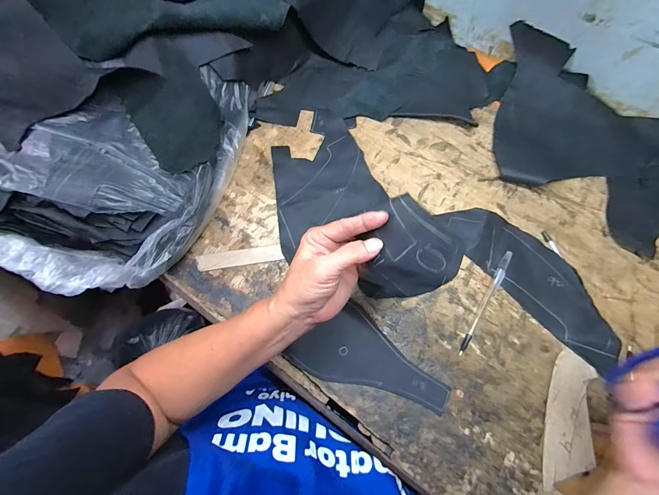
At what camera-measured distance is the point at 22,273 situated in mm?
401

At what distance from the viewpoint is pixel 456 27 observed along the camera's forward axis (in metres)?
0.567

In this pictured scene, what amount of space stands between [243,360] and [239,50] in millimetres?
420

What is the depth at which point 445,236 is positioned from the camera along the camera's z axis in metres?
0.242

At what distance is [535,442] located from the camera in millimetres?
372

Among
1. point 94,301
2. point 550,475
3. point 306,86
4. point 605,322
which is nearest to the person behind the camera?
point 550,475

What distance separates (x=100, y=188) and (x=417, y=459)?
0.481m

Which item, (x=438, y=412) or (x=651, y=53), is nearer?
(x=438, y=412)

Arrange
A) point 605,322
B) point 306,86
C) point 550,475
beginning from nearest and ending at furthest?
point 550,475, point 605,322, point 306,86

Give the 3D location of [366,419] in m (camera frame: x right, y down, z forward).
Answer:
(0.044, 0.207, 0.378)

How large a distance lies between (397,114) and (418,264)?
350 millimetres

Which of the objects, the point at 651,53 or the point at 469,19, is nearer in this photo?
the point at 651,53

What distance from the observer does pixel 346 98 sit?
1.691 ft

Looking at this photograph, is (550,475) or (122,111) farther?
(122,111)

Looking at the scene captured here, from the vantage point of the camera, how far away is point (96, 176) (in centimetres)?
36.2

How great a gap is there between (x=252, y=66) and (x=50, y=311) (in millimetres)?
978

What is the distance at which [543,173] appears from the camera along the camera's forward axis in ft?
1.589

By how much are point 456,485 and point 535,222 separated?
362 millimetres

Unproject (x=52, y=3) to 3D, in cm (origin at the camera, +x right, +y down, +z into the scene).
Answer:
(-35.5, -31.3, 40.3)

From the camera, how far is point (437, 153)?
0.500 m

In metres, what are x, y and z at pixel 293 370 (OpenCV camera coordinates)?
(-0.047, 0.159, 0.407)

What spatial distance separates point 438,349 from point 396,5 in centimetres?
57.1

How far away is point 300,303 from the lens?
269mm
